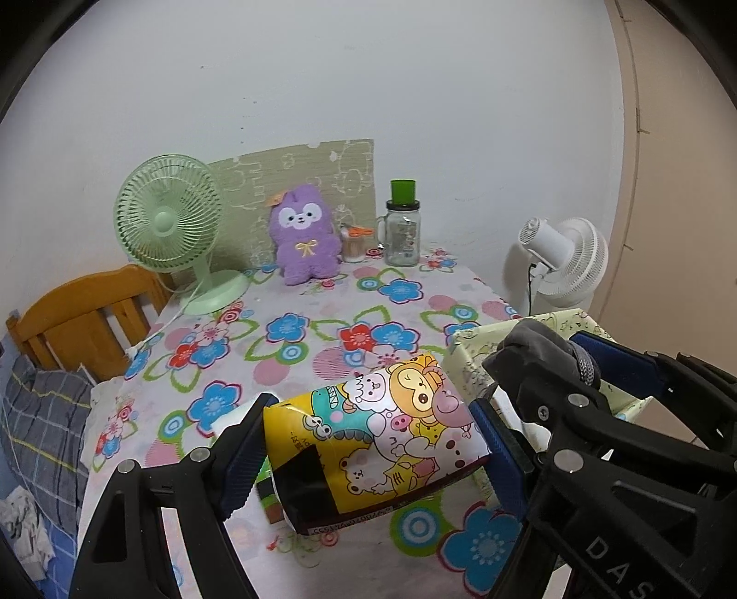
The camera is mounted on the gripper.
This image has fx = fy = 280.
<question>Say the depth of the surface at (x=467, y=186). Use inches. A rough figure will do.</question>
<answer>About 27 in from the camera.</answer>
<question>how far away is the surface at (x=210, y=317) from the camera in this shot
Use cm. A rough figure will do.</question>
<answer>50 cm, roughly.</answer>
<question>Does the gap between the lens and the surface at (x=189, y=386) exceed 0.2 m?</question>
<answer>yes</answer>
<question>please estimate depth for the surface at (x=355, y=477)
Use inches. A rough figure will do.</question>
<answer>3 in from the camera.</answer>
